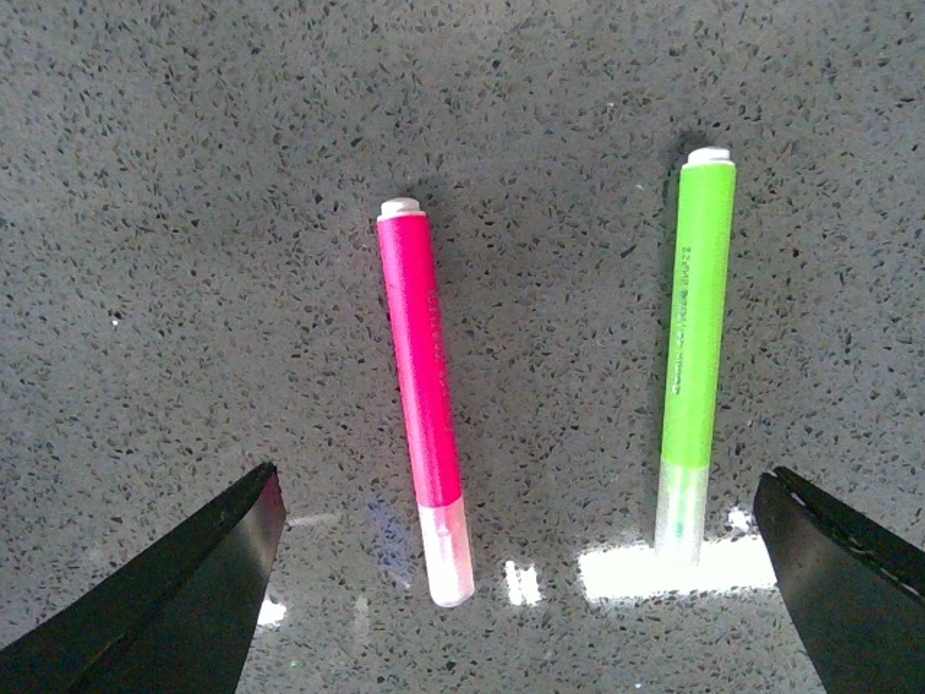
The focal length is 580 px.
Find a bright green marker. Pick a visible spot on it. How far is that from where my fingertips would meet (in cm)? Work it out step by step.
Where the fingertips would meet: pixel (508, 483), depth ≈ 10.0 cm
Bright green marker: pixel (693, 363), depth ≈ 17.4 cm
Ahead = object depth − fingertip depth = 17.4 − 10.0 = 7.4 cm
Right of the fingertips ≈ 6.2 cm
Down from the fingertips ≈ -2.0 cm
Total distance = √(ahead² + right² + down²) = √(7.4² + 6.2² + (-2.0)²) = 9.9 cm
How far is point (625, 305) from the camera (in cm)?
18.3
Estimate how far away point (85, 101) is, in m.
0.184
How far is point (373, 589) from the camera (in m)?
0.204
